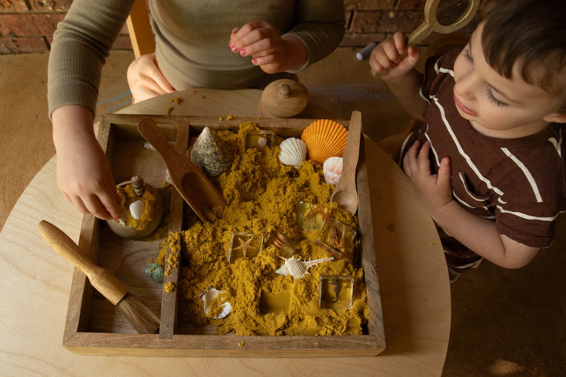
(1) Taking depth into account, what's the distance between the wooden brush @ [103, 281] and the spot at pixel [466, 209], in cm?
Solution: 55.4
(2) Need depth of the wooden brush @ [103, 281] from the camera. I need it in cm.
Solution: 61.2
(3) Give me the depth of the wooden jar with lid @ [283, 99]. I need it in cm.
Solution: 73.7
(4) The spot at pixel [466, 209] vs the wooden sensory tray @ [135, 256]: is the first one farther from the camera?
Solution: yes
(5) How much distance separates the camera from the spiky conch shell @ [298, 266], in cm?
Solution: 64.3
